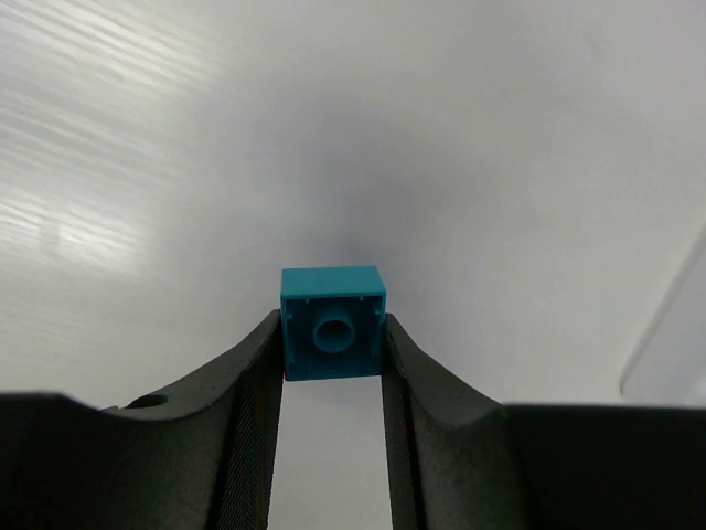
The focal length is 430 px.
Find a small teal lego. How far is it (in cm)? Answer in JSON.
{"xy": [332, 304], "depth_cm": 13.4}
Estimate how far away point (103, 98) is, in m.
0.16
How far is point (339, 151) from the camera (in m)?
0.19
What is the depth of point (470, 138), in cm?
20.4
